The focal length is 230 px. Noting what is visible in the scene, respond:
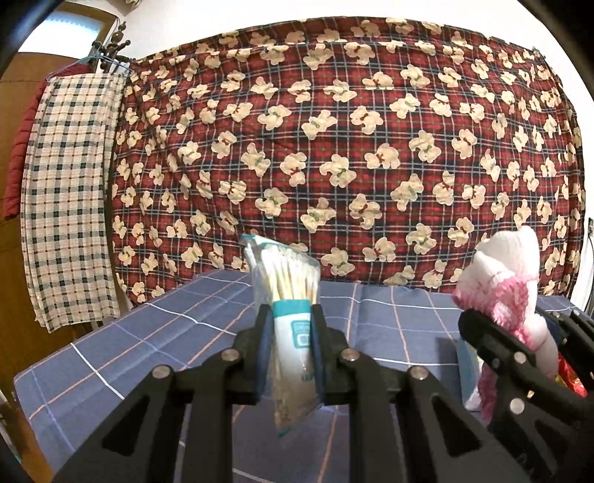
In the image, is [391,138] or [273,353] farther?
[391,138]

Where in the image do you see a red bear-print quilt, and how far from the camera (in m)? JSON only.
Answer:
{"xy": [334, 148], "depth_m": 0.442}

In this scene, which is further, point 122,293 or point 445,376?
point 122,293

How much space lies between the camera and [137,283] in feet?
2.220

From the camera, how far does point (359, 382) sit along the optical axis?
0.206 feet

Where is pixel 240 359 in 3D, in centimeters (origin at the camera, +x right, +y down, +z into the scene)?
(-1.9, 3.8, 7.6)

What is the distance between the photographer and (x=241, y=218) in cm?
53.7

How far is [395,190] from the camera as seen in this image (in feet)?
1.401

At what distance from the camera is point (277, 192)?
0.495 meters

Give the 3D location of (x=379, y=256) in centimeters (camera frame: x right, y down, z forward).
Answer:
(19.9, 0.5, 48.0)

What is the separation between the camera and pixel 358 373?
67 millimetres

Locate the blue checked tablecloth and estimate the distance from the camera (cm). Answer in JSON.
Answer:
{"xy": [148, 334], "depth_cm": 27.2}

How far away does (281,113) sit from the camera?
1.486ft

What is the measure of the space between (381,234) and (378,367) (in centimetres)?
43.7

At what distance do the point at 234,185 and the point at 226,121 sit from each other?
17.2cm

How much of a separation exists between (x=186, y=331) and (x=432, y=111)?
648mm

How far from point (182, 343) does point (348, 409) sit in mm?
226

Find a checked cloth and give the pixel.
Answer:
[70,185]

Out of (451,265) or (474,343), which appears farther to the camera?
(451,265)

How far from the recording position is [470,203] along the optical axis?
1.285 ft
